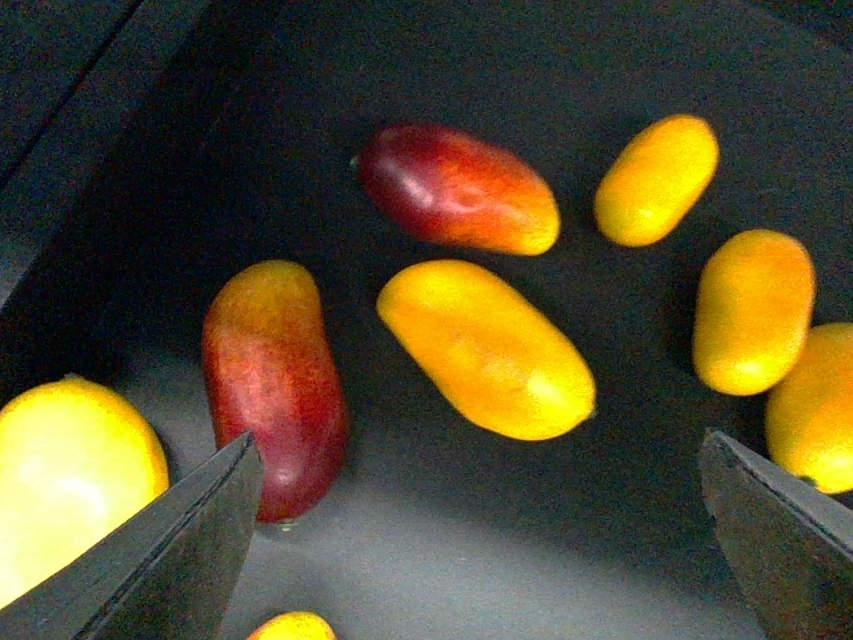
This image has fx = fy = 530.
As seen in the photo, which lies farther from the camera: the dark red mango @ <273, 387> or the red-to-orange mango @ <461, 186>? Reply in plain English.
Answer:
In terms of distance to the camera, between the dark red mango @ <273, 387> and the red-to-orange mango @ <461, 186> the larger belongs to the red-to-orange mango.
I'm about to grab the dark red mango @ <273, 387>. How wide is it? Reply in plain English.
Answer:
In reality, the dark red mango @ <273, 387> is 6 centimetres wide.
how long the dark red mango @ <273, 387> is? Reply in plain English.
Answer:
The span of the dark red mango @ <273, 387> along its longest direction is 12 centimetres.
